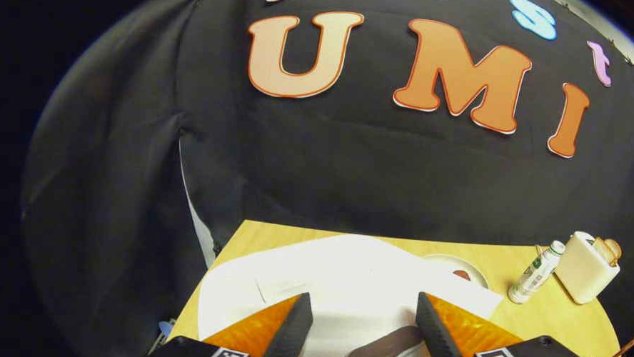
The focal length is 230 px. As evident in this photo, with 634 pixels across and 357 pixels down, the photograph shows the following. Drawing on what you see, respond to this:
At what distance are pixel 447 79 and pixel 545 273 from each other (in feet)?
1.83

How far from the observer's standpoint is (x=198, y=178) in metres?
0.77

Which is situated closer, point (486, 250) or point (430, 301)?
point (430, 301)

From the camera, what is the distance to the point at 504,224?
55.5cm

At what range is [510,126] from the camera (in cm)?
43.9

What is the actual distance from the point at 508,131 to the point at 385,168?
1.235 ft

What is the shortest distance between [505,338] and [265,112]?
69.2cm

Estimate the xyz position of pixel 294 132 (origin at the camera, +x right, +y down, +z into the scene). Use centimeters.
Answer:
(-6.6, -14.6, 62.7)

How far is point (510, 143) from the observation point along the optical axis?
0.46 metres

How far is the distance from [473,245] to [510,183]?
25.1 centimetres

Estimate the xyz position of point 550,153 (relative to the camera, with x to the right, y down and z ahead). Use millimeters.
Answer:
(688, -130, 417)

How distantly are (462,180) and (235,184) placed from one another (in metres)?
0.73

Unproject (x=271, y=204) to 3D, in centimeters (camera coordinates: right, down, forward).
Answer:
(-15.7, 9.7, 76.8)

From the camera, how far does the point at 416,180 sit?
0.58m

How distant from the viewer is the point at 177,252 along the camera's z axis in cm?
71.5

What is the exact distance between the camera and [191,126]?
68.6 cm

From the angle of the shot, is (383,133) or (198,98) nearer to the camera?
(383,133)

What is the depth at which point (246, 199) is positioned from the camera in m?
0.80

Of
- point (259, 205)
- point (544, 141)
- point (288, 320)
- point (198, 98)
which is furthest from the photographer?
point (259, 205)

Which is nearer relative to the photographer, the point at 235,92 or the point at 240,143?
the point at 235,92

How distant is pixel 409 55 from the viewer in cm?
45.1

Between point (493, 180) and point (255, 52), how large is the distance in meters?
0.81

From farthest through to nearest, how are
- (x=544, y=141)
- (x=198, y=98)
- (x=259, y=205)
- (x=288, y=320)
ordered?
(x=259, y=205)
(x=198, y=98)
(x=544, y=141)
(x=288, y=320)
